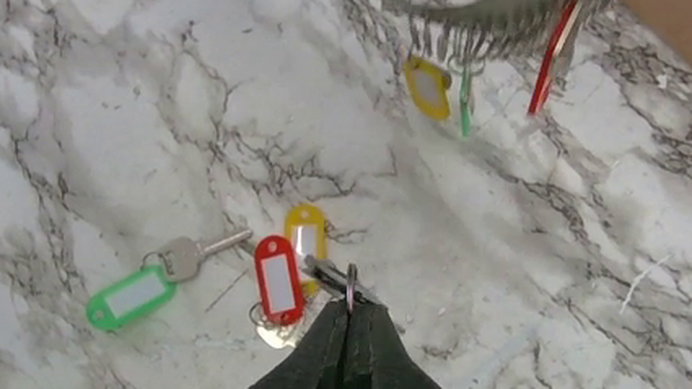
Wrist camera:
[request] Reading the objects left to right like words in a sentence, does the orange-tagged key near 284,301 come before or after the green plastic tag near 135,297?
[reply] after
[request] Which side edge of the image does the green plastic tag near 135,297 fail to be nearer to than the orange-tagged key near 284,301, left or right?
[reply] right
